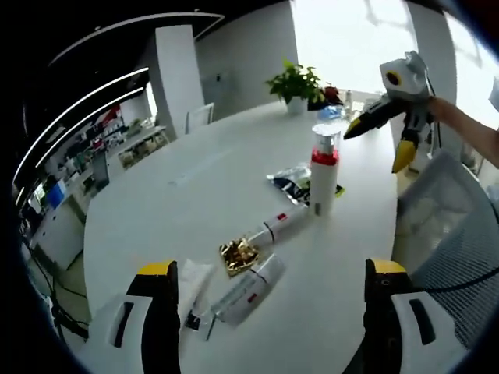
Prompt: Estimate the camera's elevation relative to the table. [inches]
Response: 9.1

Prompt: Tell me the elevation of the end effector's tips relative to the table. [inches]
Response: 4.6

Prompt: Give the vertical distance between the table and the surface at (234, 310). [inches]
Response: 1.0

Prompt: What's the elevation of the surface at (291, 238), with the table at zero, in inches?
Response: 0.0

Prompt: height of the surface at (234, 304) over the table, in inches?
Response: 1.1

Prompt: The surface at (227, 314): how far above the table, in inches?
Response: 1.1

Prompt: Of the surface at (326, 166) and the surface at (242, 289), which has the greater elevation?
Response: surface at (326, 166)

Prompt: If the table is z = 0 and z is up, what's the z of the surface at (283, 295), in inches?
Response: 0.0

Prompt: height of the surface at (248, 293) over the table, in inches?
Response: 1.0

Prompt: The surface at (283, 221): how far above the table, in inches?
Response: 1.1

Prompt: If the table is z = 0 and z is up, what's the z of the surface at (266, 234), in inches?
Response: 0.9

